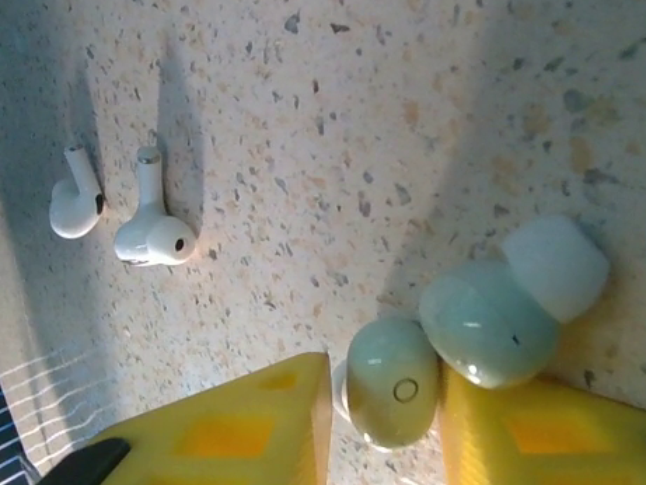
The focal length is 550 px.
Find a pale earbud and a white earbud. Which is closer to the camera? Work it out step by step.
Pale earbud: pixel (77, 201), depth ≈ 18.4 cm
White earbud: pixel (153, 238), depth ≈ 14.1 cm
Depths: 14.1 < 18.4
Answer: white earbud
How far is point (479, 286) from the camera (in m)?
0.07
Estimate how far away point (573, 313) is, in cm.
6.5
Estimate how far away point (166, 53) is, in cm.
13.1
